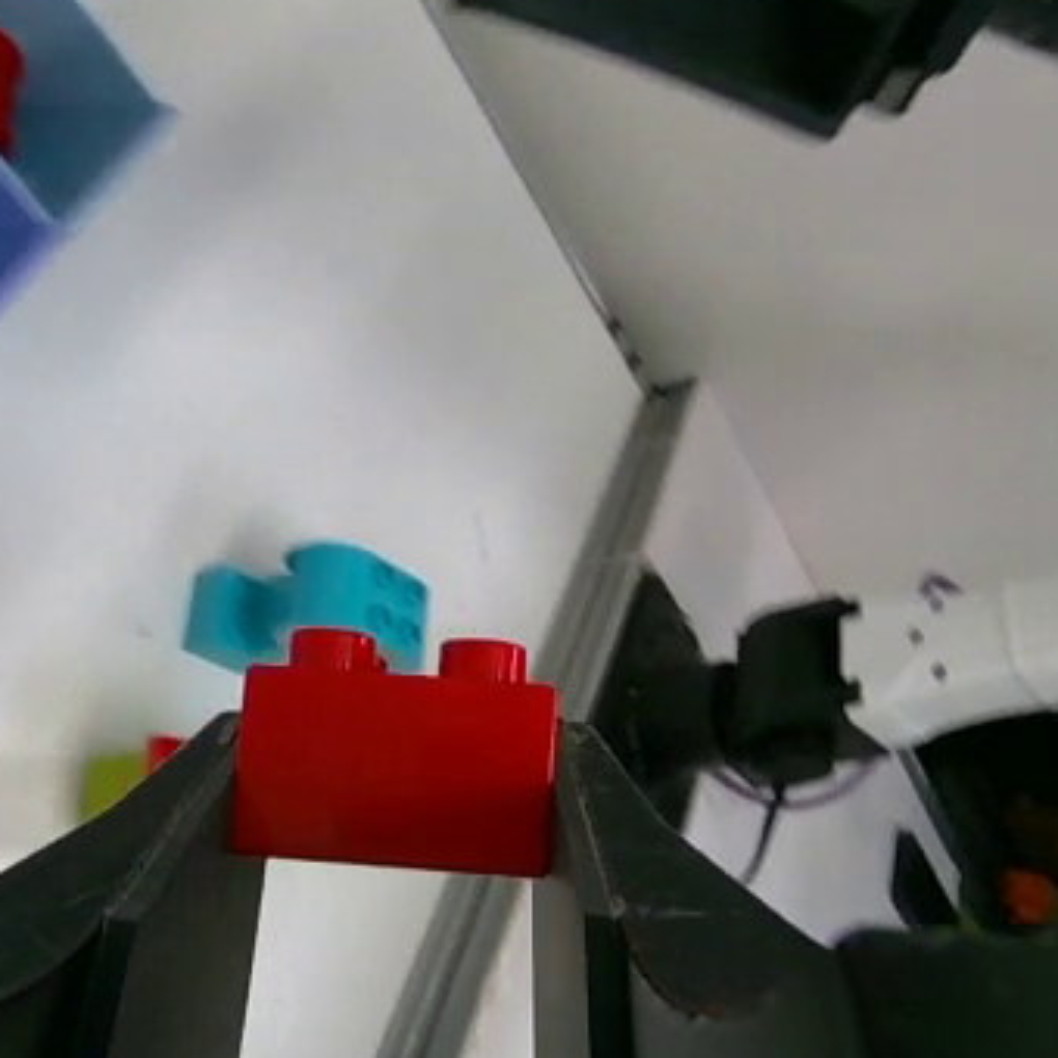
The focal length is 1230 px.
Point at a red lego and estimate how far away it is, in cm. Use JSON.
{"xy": [368, 763], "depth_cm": 12.1}
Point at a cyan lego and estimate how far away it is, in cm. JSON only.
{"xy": [244, 617], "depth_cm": 45.9}
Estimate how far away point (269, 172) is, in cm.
55.1
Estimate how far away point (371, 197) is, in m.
0.610
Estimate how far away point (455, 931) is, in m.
0.563
